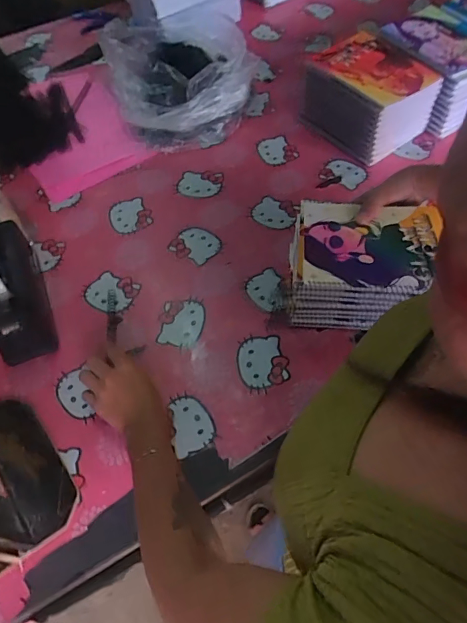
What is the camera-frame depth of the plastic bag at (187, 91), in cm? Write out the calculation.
Edges: (107, 62), (256, 62)
Actual size across the view ≈ 31.0 cm
Size in the image = 256 - 107 = 149 px
Focal length ≈ 450 px
Depth = focal length * actual size / size in the image = 450 * 31.0 / 149 = 93.6 cm
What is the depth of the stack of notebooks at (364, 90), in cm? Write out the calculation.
Edges: (308, 62), (423, 131)
Actual size across the view ≈ 26.5 cm
Size in the image = sqrt((423 - 308)^2 + (131 - 62)^2) = 134 px
Depth = focal length * actual size / size in the image = 450 * 26.5 / 134 = 89.0 cm
